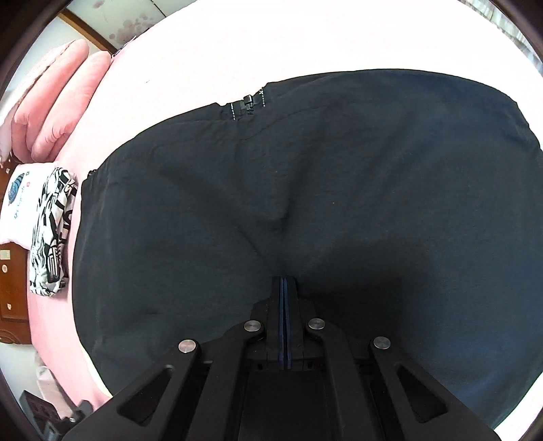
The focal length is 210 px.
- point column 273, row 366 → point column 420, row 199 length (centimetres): 13.7
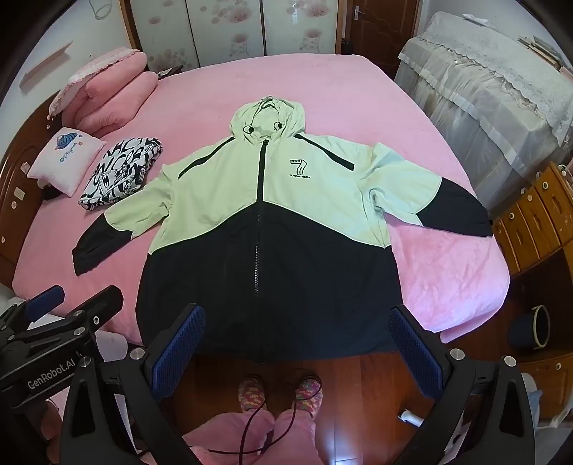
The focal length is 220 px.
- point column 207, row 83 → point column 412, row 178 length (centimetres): 125.9
